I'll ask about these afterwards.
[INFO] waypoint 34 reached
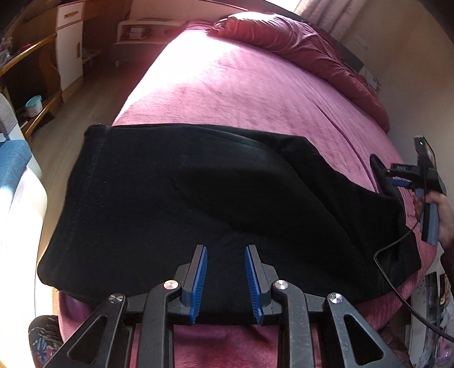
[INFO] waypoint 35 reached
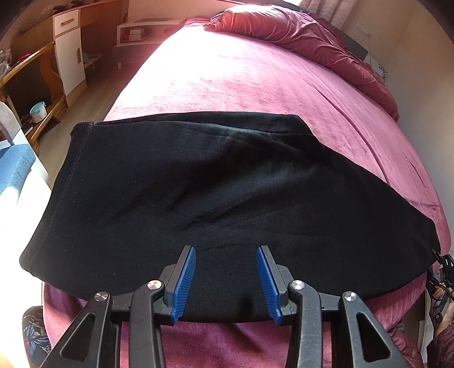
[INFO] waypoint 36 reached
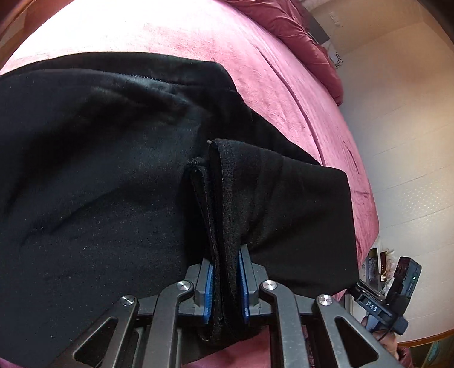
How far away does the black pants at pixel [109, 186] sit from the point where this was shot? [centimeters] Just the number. 9.5
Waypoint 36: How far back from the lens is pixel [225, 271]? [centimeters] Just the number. 9.7
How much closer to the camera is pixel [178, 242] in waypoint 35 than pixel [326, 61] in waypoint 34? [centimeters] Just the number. 72.3
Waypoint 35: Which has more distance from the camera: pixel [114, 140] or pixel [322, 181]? pixel [322, 181]
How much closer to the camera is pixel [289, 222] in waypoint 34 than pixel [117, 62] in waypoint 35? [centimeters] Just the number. 95.3
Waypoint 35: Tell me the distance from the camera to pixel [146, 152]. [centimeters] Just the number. 18.0
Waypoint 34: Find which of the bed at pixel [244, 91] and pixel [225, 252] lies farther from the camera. bed at pixel [244, 91]
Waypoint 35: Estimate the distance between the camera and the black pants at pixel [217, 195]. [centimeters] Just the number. 17.5
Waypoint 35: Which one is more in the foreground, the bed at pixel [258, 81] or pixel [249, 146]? pixel [249, 146]
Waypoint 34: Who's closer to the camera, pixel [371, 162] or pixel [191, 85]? pixel [191, 85]
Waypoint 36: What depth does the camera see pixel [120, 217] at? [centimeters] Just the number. 9.7
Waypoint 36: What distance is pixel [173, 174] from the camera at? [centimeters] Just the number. 12.7
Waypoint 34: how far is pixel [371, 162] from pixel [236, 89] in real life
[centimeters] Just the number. 45.1
